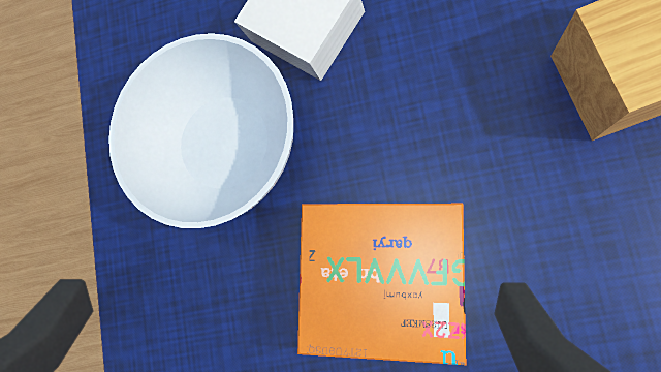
[request] Check if the box located at 382,282 is closer to camera than the bowl located at 201,131.
[reply] yes
[request] Please tell me the depth of the block located at 301,29 as seen from the camera. Measure in inches.
[reply] 9.9 inches
[request] I want to know how far point 337,198 is from the camera. Measure in inches.
[reply] 10.3 inches
